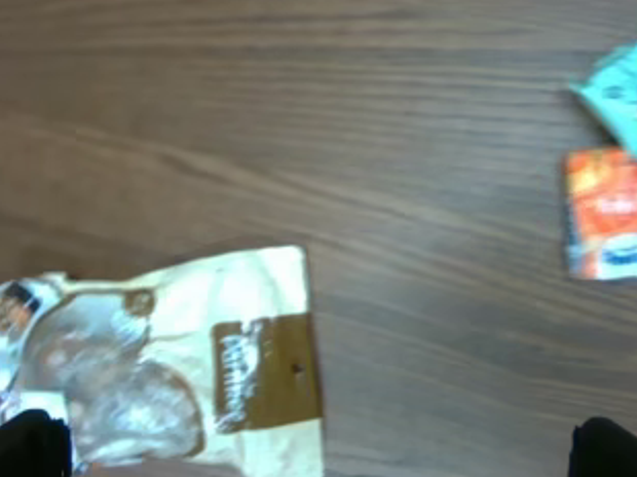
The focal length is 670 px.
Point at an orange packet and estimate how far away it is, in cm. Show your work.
Position in the image: (619, 218)
Opposite edges: (618, 148), (623, 275)
Apparent span = sqrt((623 - 618)^2 + (275 - 148)^2) = 127 px
True span: about 7.2 cm
Distance from the camera = focal length * true span / apparent span = 670 * 7.2 / 127 = 38.0 cm
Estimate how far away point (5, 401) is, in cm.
46.1
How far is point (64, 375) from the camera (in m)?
0.443
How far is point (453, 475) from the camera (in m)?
0.418
